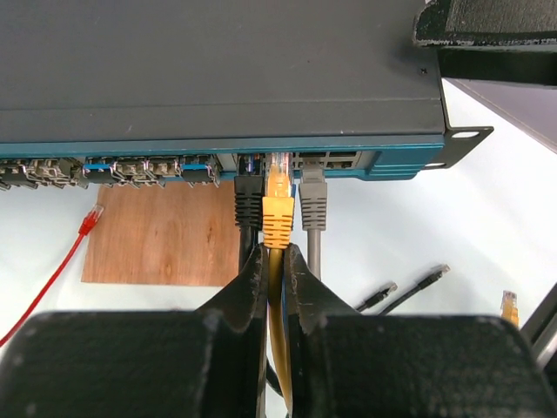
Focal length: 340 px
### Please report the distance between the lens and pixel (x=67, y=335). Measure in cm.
About 3.3cm from the camera.

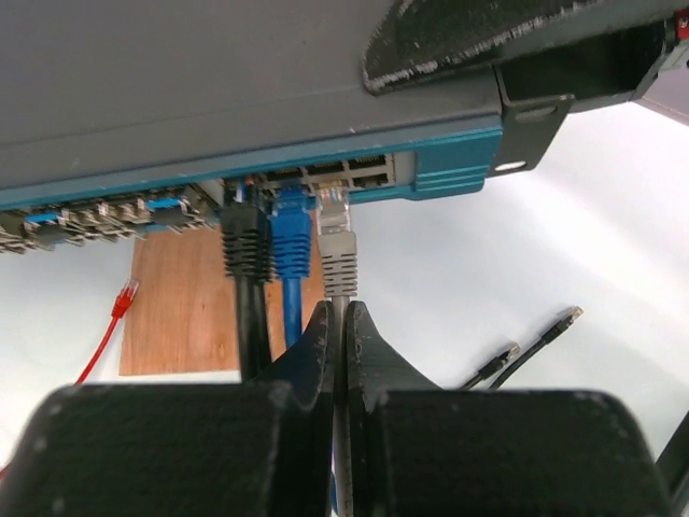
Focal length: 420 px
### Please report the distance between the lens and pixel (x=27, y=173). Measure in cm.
About 13.5cm from the camera.

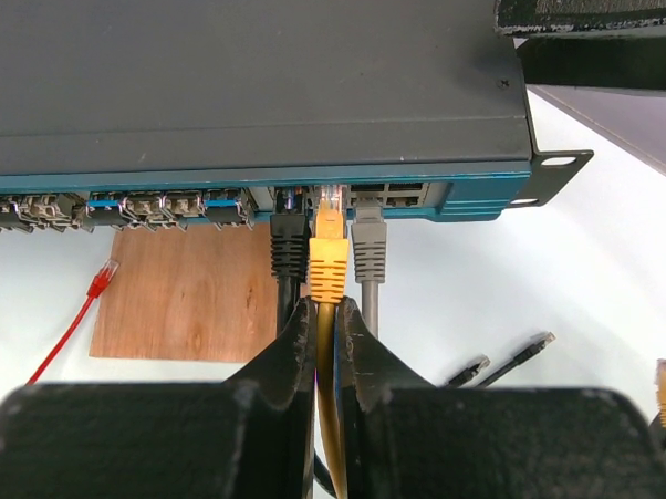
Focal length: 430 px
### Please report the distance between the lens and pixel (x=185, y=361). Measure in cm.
About 43.0cm from the camera.

